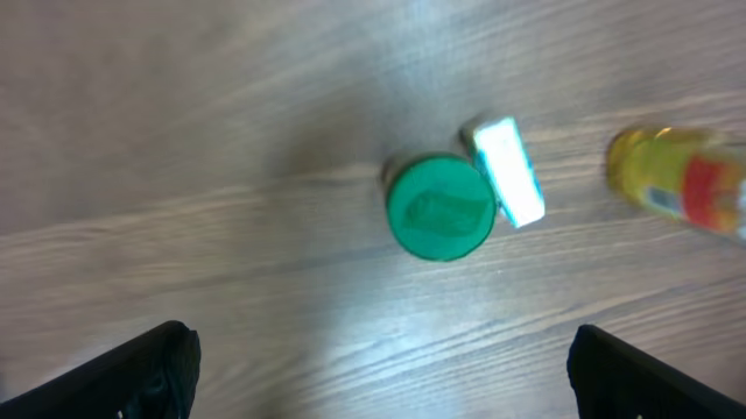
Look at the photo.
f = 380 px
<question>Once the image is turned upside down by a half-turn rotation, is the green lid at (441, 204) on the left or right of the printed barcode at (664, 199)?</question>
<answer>Right.</answer>
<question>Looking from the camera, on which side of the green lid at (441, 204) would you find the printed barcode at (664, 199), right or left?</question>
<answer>Right.</answer>
